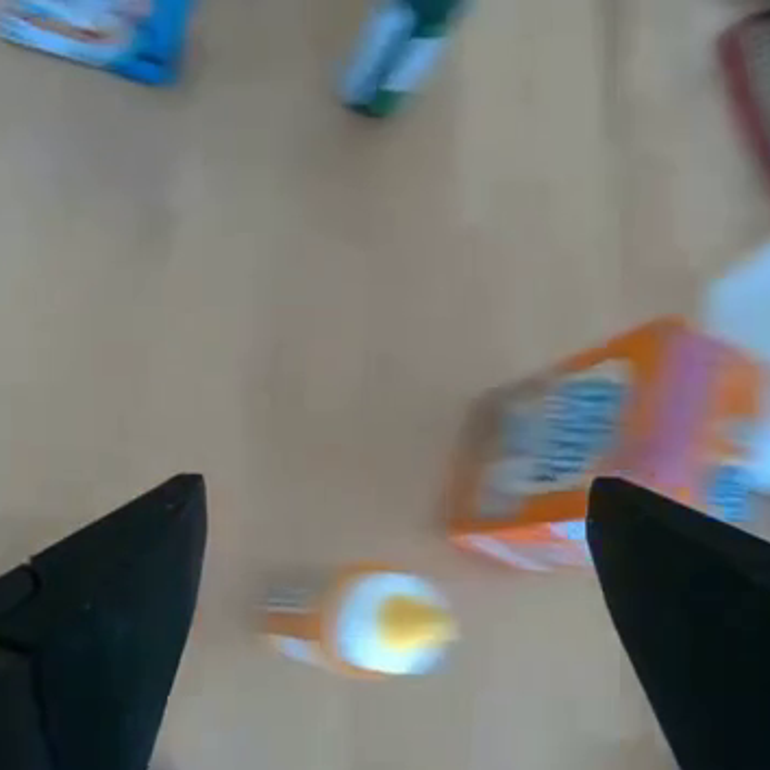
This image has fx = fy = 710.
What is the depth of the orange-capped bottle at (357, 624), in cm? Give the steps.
Physical span: about 3.0 cm
Endpoints: (357, 566), (357, 675)
Span in pixels = 675 - 566 = 109 px
Distance from the camera = focal length * physical span / span in pixels = 710 * 3.0 / 109 = 19.5 cm
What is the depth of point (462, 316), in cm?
34.5
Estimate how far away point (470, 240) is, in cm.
35.8
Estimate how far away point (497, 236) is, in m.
0.365
